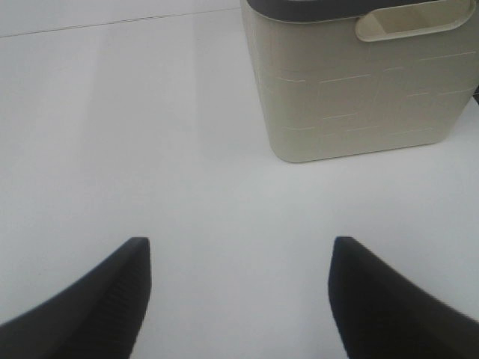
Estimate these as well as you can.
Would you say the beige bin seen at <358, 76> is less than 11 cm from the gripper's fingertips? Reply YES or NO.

NO

